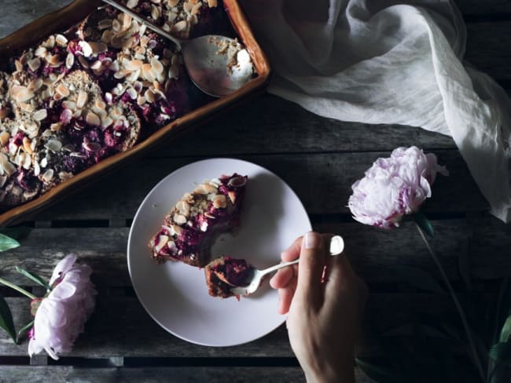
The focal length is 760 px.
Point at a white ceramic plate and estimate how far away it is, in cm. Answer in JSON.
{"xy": [248, 243], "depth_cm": 83.0}
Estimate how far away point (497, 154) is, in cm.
81.7
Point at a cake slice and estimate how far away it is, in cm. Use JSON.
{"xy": [200, 221], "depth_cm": 80.6}
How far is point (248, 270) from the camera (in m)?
0.806
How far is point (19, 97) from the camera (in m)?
0.802
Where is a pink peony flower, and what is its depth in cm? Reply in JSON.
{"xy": [63, 309], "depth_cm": 77.6}
